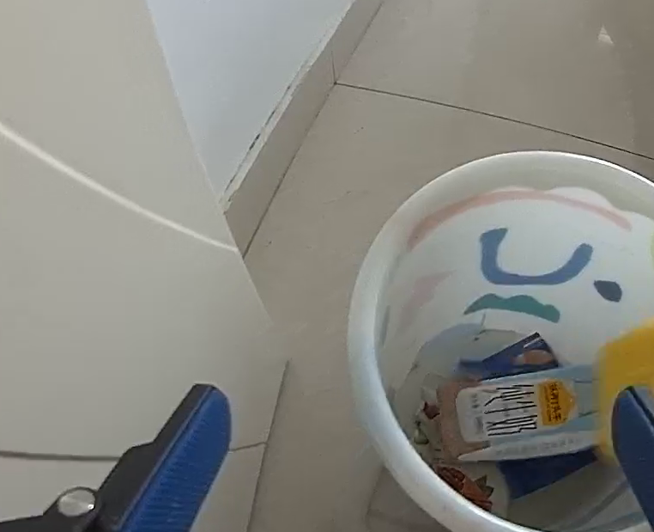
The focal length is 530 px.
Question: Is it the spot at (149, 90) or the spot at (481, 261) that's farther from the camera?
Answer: the spot at (481, 261)

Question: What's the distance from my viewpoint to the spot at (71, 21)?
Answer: approx. 14.8 centimeters

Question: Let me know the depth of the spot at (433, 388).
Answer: approx. 36.4 centimeters

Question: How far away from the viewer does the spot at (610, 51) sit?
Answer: approx. 75.1 centimeters

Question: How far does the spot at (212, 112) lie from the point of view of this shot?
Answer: approx. 46.4 centimeters

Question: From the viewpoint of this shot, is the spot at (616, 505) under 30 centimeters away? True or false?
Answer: true

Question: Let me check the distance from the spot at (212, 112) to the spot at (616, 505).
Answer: approx. 43.9 centimeters

